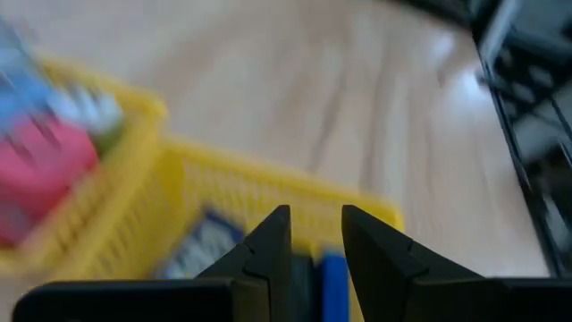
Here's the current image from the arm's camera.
gripper translation to the red plug block seen at (48, 155) (m): left 0.12, up 0.01, forward 0.03
